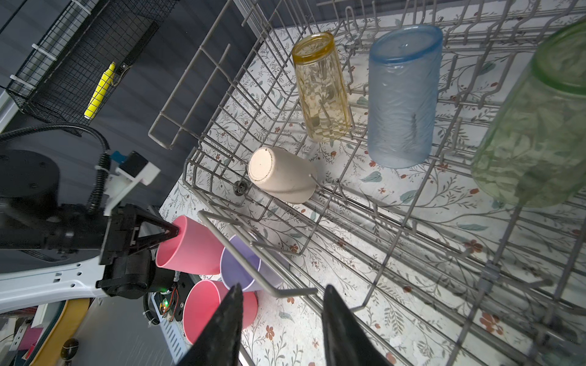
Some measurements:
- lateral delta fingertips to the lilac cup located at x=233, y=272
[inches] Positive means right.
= -3.2
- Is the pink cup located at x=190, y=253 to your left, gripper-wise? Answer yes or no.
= yes
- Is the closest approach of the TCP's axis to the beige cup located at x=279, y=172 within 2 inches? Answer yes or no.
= yes
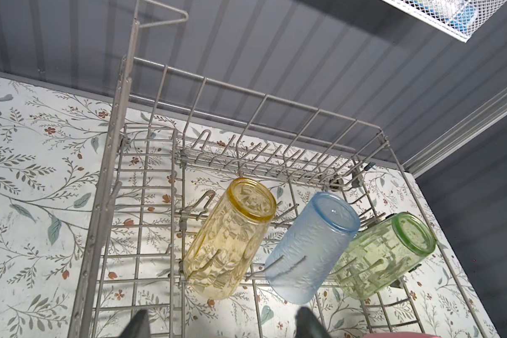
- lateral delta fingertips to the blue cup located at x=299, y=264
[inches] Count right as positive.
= +4.0
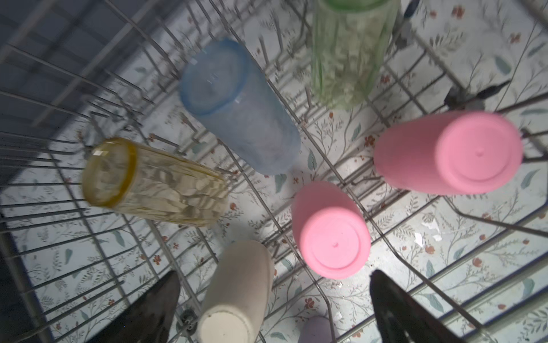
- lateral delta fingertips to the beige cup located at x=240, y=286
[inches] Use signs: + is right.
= -1.3
